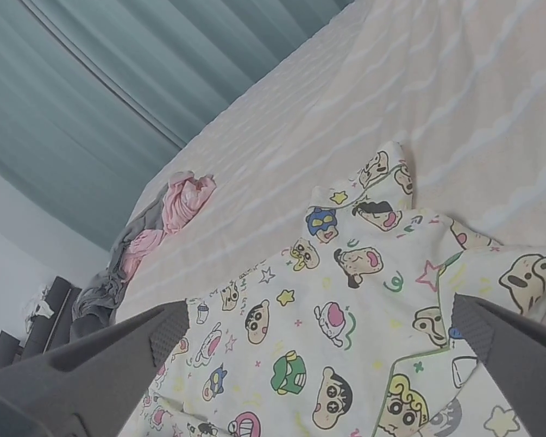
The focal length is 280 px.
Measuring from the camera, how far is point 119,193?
2.032m

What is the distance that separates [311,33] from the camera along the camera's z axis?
123.2 cm

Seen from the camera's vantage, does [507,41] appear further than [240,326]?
No

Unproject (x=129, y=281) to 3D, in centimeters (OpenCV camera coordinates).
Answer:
(-45.2, 20.8, 85.8)

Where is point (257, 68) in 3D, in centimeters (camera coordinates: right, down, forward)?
(-9.8, -79.2, 137.0)

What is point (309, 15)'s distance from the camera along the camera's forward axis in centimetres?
116.4

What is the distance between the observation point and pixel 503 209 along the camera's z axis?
0.189m

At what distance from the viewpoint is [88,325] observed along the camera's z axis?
2.351 feet

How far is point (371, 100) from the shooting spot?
0.411 metres

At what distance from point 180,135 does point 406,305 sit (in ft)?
5.624

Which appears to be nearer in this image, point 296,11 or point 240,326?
point 240,326

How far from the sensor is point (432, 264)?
0.201 m

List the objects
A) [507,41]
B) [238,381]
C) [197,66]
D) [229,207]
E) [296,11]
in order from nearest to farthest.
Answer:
[507,41], [238,381], [229,207], [296,11], [197,66]

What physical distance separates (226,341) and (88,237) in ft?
8.658

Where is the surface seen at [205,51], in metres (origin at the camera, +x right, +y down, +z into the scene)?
(-0.380, -0.854, 1.311)

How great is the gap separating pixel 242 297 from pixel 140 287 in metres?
0.487

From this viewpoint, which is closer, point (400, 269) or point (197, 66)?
point (400, 269)

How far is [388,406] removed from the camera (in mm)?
179

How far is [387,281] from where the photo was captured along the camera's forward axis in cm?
22.8

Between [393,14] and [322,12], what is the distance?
37.38 inches

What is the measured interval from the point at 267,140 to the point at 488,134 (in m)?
0.515

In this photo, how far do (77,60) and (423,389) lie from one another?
6.515 ft

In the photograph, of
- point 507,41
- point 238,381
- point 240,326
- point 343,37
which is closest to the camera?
point 507,41
